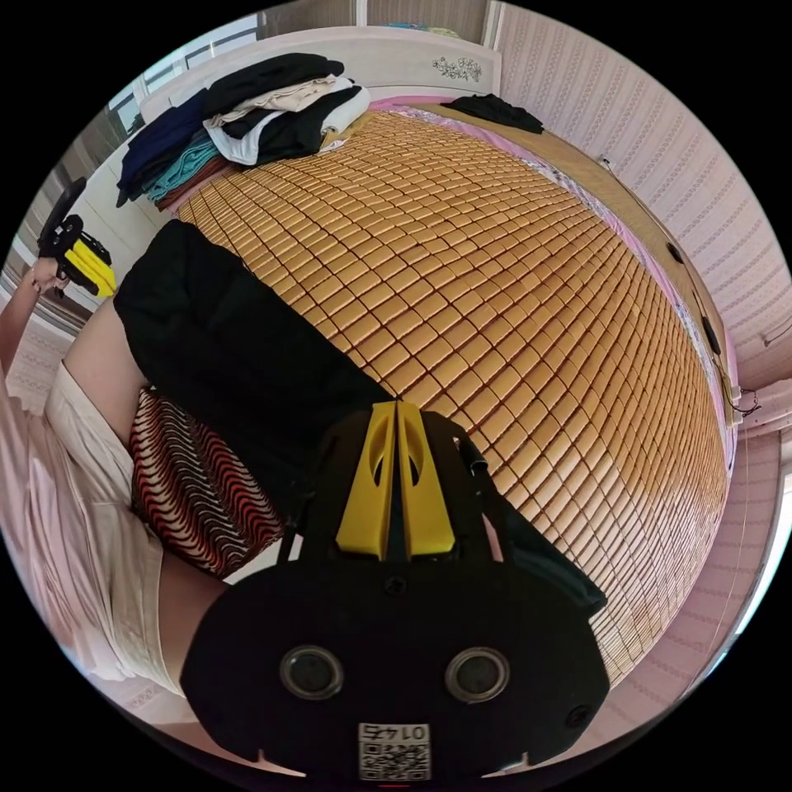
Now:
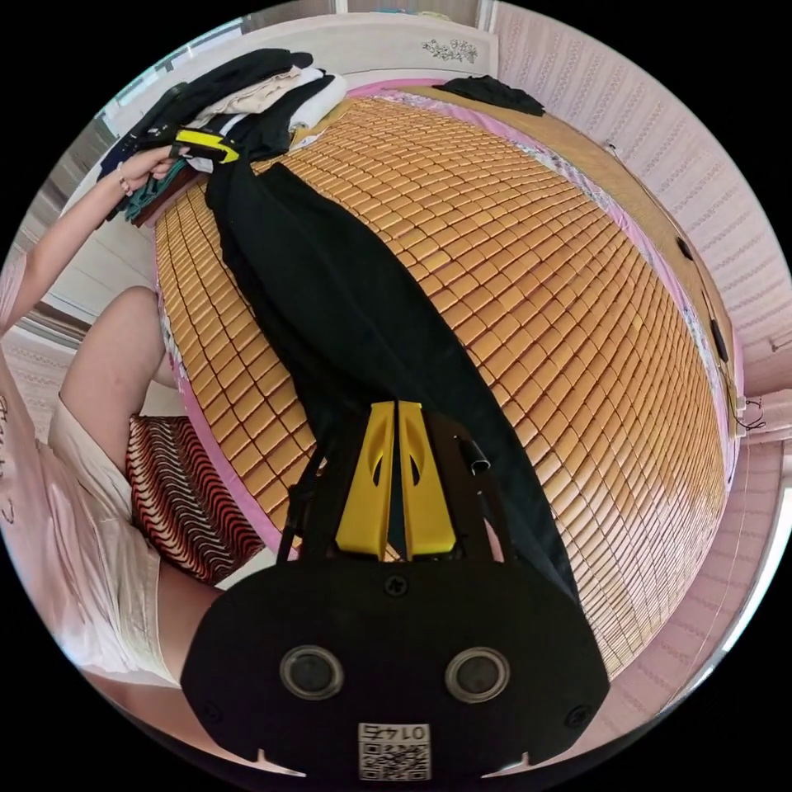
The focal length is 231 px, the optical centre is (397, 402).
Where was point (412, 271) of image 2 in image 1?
[446, 253]
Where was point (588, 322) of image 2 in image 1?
[595, 305]
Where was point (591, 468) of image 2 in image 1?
[612, 428]
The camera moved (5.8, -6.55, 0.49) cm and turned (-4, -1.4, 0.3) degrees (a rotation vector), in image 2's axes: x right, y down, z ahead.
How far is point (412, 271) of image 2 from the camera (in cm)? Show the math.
Same point in image 1: (446, 253)
Lens distortion: too large to triangulate
Depth ≈ 26.4 cm
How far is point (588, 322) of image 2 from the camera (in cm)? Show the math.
Same point in image 1: (595, 305)
Lens distortion: too large to triangulate
Depth ≈ 25.7 cm
